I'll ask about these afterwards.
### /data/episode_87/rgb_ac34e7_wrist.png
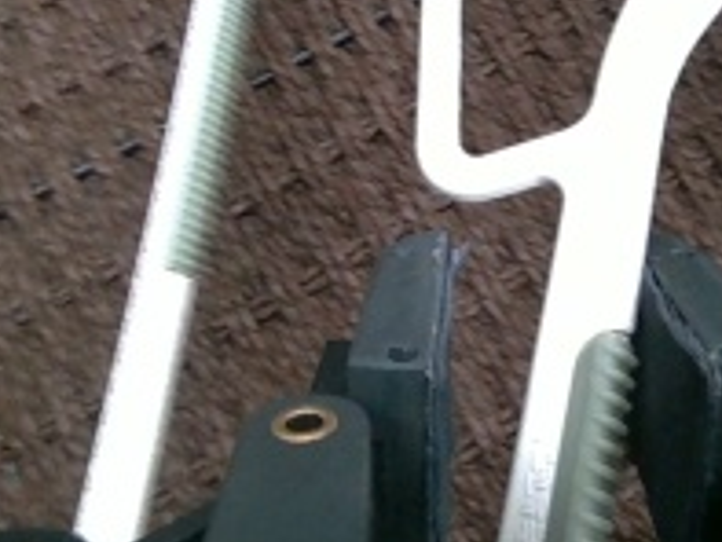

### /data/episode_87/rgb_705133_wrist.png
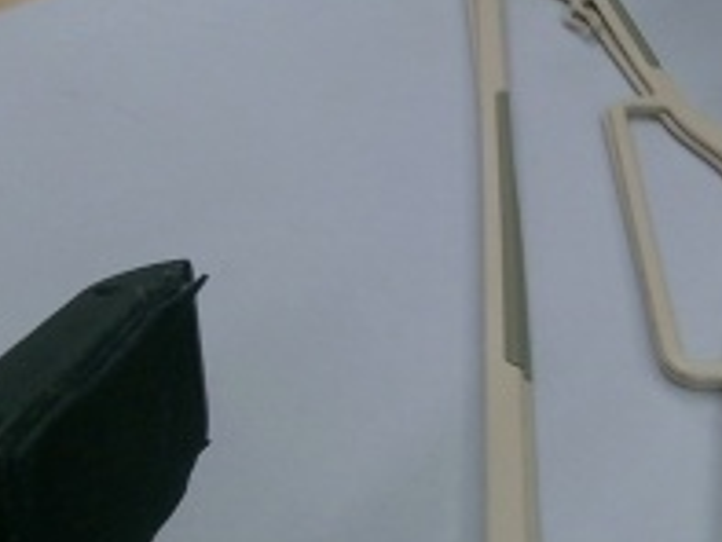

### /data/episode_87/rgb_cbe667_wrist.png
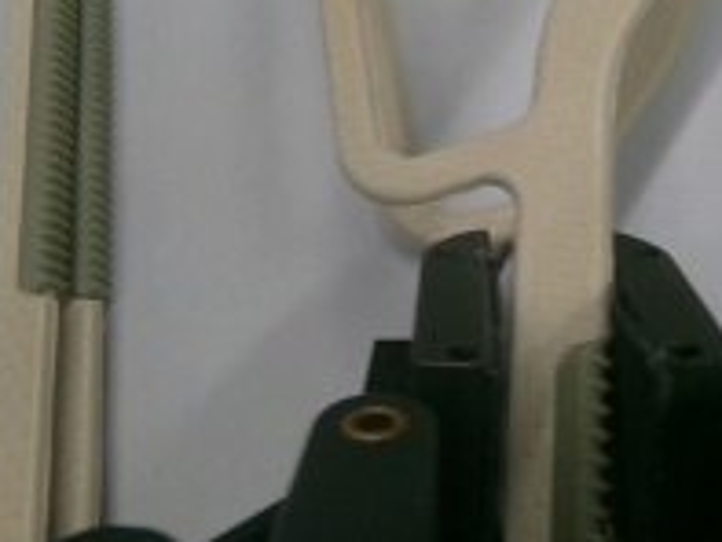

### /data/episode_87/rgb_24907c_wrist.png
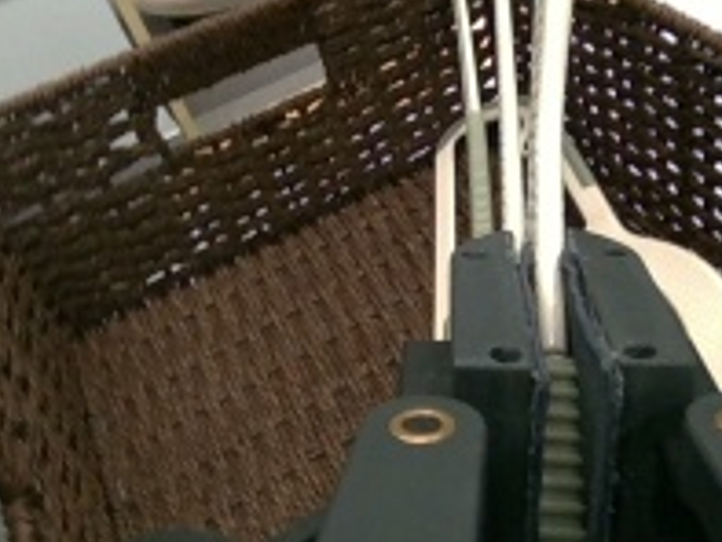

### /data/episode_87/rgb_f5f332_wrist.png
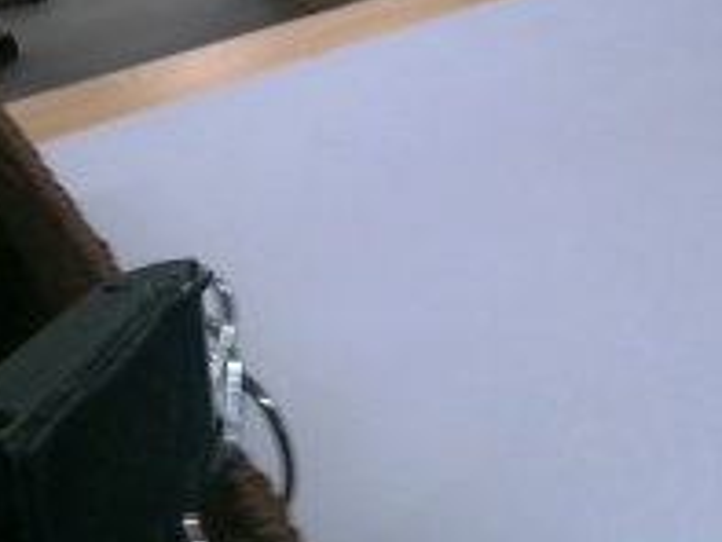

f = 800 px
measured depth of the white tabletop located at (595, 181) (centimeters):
40.6
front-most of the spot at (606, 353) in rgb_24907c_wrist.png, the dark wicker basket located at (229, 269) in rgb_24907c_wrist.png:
spot at (606, 353) in rgb_24907c_wrist.png
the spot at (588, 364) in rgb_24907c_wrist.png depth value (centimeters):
8.6
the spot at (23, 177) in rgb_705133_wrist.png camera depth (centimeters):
34.0
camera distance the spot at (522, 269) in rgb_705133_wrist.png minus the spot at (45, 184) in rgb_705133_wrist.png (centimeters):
-5.2
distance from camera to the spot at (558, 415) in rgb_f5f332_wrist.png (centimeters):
29.3
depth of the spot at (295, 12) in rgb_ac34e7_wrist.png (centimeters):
21.4
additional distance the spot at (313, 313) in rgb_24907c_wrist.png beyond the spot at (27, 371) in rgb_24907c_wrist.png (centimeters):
6.0
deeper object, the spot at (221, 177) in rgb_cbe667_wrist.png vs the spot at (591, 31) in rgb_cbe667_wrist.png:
spot at (221, 177) in rgb_cbe667_wrist.png
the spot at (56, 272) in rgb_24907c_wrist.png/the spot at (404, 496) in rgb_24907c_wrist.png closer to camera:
spot at (404, 496) in rgb_24907c_wrist.png
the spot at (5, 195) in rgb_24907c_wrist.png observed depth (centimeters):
35.5
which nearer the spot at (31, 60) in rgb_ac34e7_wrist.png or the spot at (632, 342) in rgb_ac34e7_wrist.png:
spot at (632, 342) in rgb_ac34e7_wrist.png
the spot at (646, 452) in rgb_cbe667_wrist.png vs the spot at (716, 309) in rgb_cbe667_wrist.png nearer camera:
spot at (646, 452) in rgb_cbe667_wrist.png
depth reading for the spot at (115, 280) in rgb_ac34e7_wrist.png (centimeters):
20.0
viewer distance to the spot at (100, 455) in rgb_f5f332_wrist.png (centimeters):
7.4
